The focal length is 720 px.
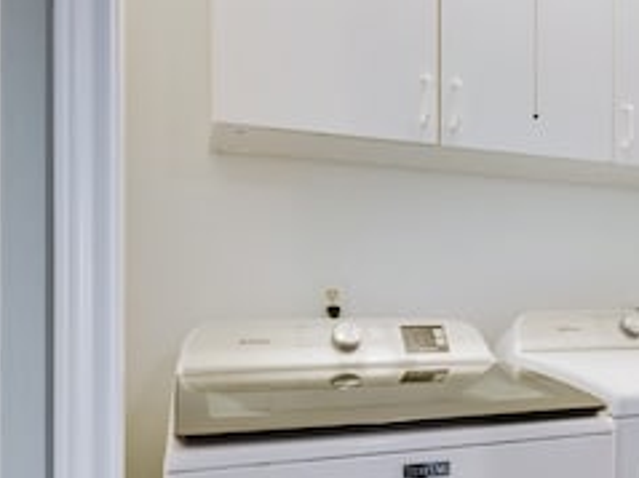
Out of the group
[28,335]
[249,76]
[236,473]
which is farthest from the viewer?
[249,76]

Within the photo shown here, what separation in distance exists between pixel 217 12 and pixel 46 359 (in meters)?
1.01

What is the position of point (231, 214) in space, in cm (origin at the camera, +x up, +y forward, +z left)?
(5, 196, 19)

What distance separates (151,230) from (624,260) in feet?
4.39

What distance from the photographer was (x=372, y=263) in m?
1.99

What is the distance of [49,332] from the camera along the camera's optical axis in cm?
84

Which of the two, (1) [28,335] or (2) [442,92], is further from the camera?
(2) [442,92]

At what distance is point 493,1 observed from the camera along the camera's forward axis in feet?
5.67

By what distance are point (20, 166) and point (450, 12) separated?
1147 mm

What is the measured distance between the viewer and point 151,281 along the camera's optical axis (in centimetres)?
191

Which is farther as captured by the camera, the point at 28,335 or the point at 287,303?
the point at 287,303

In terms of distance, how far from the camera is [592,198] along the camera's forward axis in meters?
2.10

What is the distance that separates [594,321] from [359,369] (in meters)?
0.68

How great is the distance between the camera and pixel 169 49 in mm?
1971

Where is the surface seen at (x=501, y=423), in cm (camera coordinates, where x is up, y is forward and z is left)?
(-33, 123, -32)

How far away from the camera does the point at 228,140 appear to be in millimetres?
1838

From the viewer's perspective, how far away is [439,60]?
5.57 feet

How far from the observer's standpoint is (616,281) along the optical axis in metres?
2.10

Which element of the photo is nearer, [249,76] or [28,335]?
[28,335]

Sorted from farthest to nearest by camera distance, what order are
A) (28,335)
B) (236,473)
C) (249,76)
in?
(249,76), (236,473), (28,335)

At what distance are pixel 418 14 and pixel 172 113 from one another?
659mm

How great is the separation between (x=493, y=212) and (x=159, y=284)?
90 centimetres

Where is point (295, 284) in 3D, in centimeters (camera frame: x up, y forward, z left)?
(-12, 196, 4)
